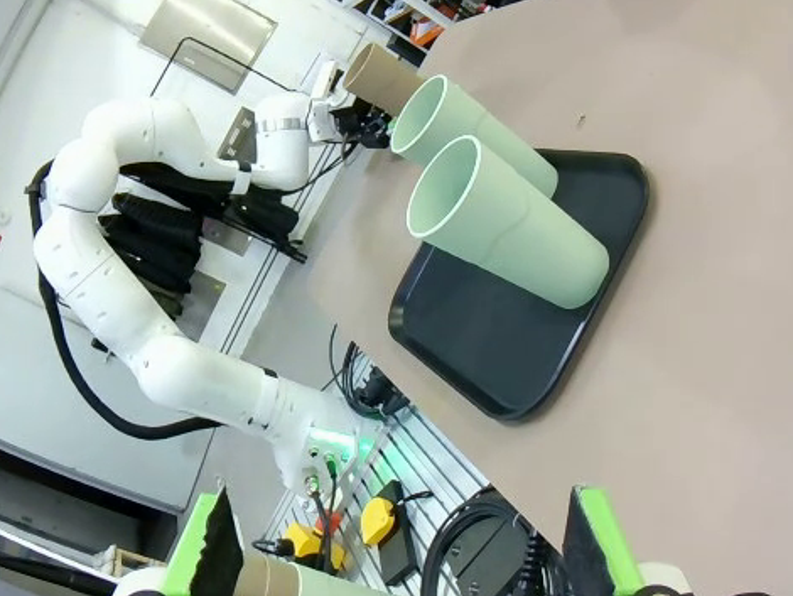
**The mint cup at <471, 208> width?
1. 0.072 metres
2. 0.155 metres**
1. 0.072 metres

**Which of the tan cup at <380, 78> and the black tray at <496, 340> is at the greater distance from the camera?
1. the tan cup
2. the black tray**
1. the tan cup

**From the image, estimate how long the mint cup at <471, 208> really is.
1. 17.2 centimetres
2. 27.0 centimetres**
1. 17.2 centimetres

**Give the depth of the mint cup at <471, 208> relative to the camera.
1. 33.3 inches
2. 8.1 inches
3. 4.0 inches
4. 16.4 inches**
4. 16.4 inches

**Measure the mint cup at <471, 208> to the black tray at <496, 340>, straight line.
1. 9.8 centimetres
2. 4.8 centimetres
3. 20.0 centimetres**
3. 20.0 centimetres

